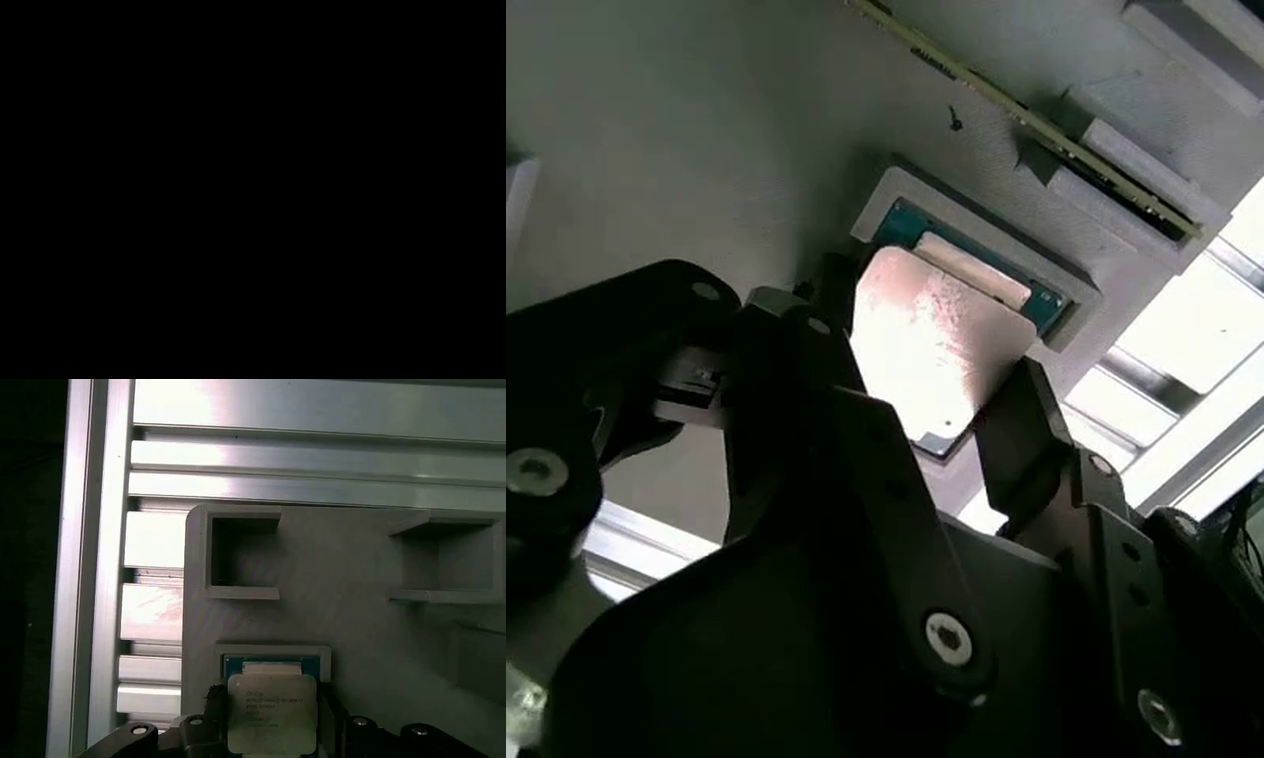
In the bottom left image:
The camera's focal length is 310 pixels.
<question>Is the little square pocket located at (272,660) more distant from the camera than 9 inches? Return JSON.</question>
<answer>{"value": false}</answer>
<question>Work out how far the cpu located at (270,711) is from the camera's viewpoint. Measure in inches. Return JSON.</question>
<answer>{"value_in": 5.9}</answer>
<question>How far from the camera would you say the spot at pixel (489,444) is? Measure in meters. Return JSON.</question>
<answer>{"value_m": 0.174}</answer>
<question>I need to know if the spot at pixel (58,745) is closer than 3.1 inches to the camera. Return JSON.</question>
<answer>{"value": false}</answer>
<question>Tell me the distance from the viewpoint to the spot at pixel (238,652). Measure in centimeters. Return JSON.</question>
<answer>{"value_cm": 15.5}</answer>
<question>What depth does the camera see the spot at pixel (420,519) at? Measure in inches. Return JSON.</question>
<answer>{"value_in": 5.4}</answer>
